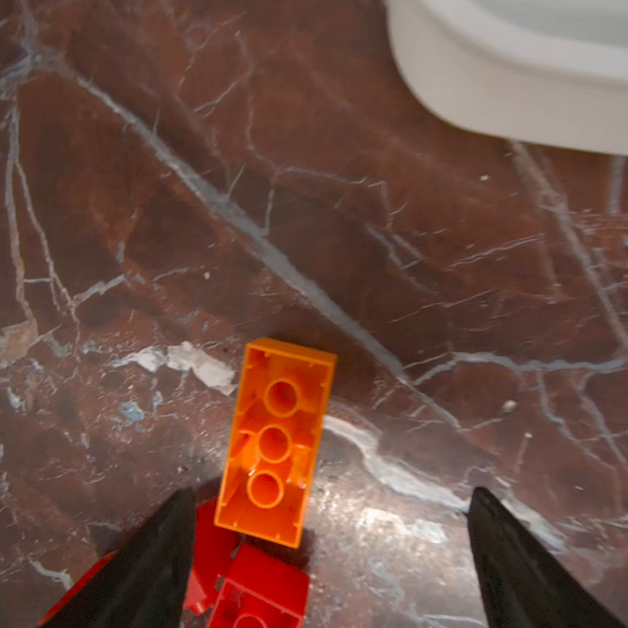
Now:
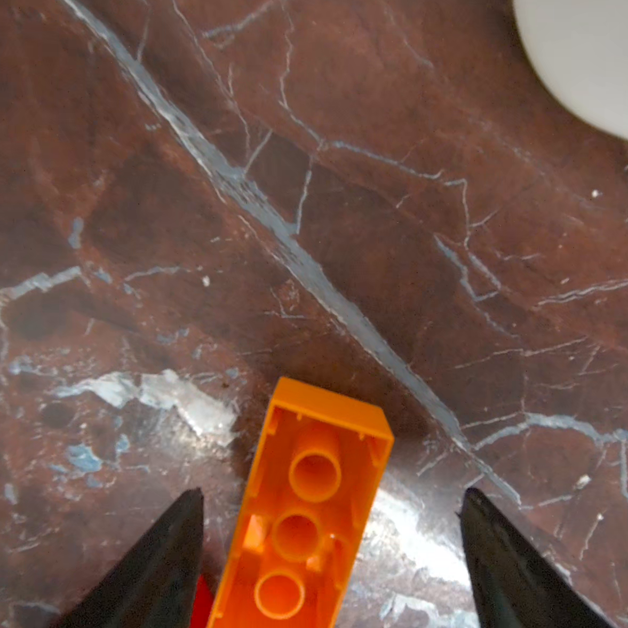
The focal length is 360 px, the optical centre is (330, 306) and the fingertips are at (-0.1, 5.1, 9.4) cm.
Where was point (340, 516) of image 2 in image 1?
[303, 427]
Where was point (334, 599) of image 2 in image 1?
[304, 491]
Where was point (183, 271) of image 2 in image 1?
[191, 270]
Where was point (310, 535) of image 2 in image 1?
[283, 444]
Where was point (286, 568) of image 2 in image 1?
[268, 468]
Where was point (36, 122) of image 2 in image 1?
[92, 183]
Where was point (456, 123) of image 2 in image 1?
[372, 142]
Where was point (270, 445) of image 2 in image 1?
[249, 377]
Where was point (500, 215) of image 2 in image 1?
[413, 203]
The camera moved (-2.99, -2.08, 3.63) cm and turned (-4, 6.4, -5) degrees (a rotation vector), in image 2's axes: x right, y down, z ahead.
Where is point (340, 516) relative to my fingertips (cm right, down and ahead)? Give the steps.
Match in image 1: (303, 427)
Lens distortion: small
Without the rotation = (303, 427) rotated by (4, -6.4, 5) degrees = (254, 397)
Parallax in y = 397 - 516 = -119 px
Pixels from centre = 397 - 306 = 91 px
Depth = (focal length · move down - pixels from centre · move ahead) / parallax = (360 · (-2.08) - 91 · 3.63) / (-119) = (-748.8 - 330.33) / (-119) = -1079.13 / (-119) = 9.1 cm
Right of the camera ≈ 0.2 cm
Down from the camera ≈ 4.9 cm
Offset = (right, down, depth) - fingertips = (0.2, 4.9, 9.1) - (-0.1, 5.1, 9.4) = (0.3, -0.2, -0.3) cm
Would the fingertips close on that exact spot? yes
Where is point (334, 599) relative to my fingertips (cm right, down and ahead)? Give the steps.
Match in image 1: (304, 491)
Lens distortion: small
Without the rotation = (304, 491) rotated by (4, -6.4, 5) degrees = (250, 458)
Parallax in y = 458 - 599 = -141 px
Pixels from centre = 458 - 306 = 152 px
Depth = (focal length · move down - pixels from centre · move ahead) / parallax = (360 · (-2.08) - 152 · 3.63) / (-141) = (-748.8 - 551.76) / (-141) = -1300.56 / (-141) = 9.2 cm
Right of the camera ≈ 0.1 cm
Down from the camera ≈ 7.0 cm
Offset = (right, down, depth) - fingertips = (0.1, 7.0, 9.2) - (-0.1, 5.1, 9.4) = (0.2, 1.9, -0.2) cm
Would the fingertips close on that exact spot? maybe
